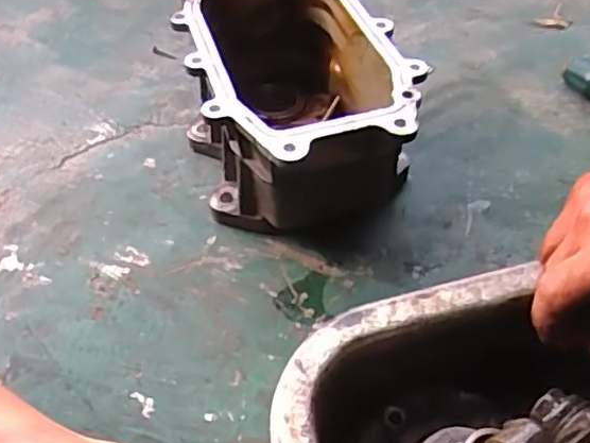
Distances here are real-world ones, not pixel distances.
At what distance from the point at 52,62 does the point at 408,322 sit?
53.4cm

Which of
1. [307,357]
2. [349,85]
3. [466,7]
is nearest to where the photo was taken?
[307,357]

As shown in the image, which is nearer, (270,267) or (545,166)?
(270,267)

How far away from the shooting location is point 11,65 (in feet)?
2.342

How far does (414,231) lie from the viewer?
543 mm

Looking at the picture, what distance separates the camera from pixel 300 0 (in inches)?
24.25

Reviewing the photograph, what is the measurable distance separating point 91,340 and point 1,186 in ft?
0.650

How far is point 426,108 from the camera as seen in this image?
2.146 ft

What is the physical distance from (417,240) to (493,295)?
16.4 cm

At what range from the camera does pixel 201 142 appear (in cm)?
60.7

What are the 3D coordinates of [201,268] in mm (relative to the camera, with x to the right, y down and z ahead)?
(-76, 37, 522)

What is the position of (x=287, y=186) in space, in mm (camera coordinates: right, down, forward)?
(-6, -26, 474)

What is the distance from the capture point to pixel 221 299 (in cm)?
50.0

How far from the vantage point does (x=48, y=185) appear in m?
0.585

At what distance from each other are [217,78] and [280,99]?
6.48 inches

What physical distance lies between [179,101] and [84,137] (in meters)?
0.103

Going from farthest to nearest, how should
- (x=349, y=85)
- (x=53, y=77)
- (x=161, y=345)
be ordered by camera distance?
(x=53, y=77) > (x=349, y=85) > (x=161, y=345)

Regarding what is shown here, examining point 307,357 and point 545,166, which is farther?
point 545,166

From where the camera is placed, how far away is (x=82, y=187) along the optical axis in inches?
22.90

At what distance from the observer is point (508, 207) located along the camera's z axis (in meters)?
0.560

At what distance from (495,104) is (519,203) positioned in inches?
5.67

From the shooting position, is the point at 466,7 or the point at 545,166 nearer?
the point at 545,166

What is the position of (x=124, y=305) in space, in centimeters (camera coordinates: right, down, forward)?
(-13.1, 6.4, 49.9)
